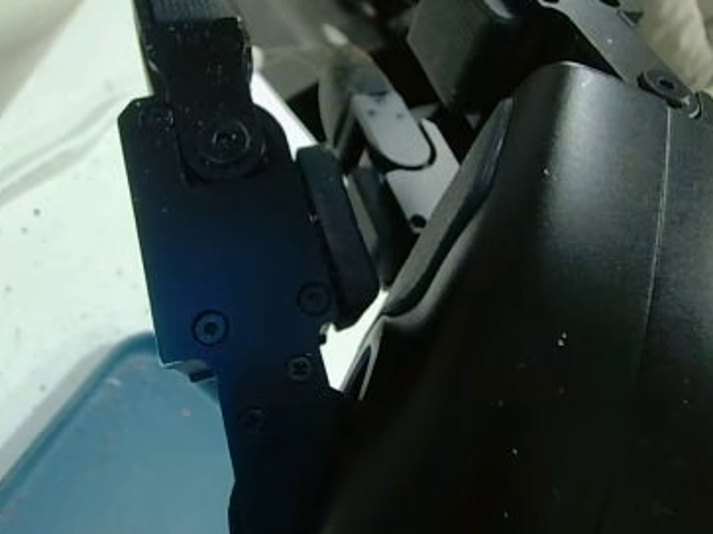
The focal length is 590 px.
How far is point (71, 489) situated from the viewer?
24.0 cm

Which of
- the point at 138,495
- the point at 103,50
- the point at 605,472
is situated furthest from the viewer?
the point at 103,50

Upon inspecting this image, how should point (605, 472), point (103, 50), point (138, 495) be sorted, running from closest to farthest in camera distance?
1. point (605, 472)
2. point (138, 495)
3. point (103, 50)

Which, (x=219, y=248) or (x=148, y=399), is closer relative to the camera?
(x=219, y=248)

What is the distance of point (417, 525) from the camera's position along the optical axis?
58mm

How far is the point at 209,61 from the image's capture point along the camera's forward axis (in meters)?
0.076

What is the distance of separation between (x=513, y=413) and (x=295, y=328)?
0.028m

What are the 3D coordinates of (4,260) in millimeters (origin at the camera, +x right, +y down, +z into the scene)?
(-158, -3, 266)

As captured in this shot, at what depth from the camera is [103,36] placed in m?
0.395

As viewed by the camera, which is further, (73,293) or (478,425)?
(73,293)

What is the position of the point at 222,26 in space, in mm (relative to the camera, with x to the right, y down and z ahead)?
(-18, -32, 76)

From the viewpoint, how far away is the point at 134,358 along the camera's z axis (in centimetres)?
29.2

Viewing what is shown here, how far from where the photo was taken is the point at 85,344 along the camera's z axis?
277mm

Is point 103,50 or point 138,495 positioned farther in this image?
point 103,50

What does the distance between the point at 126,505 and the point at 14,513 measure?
0.044 m

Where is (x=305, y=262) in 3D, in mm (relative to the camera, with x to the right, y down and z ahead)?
(-6, -1, 74)

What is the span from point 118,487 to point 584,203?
0.247m

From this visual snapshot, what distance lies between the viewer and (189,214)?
2.90 inches

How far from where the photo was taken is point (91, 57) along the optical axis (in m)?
0.375

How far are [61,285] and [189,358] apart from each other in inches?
9.47

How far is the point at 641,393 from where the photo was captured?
0.192 feet

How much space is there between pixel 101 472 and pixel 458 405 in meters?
0.236

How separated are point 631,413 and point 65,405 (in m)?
0.251
